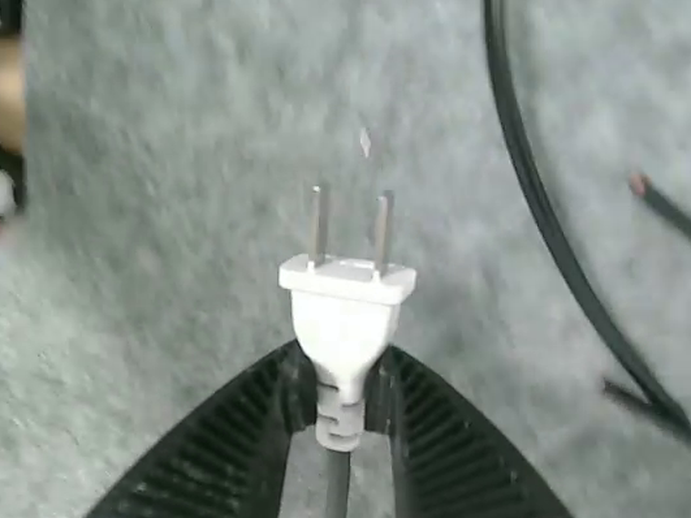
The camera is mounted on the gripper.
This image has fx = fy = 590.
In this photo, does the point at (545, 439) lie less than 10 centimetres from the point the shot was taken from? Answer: No
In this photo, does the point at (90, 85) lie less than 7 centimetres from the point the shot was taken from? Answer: No
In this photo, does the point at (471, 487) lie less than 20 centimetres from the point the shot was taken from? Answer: Yes
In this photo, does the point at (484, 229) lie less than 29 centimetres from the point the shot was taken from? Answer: Yes
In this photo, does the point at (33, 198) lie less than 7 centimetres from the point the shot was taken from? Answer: No
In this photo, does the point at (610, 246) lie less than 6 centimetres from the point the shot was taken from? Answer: No
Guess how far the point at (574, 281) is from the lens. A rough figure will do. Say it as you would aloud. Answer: Fourteen centimetres
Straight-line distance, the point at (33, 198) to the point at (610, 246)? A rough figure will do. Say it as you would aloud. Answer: Sixteen centimetres
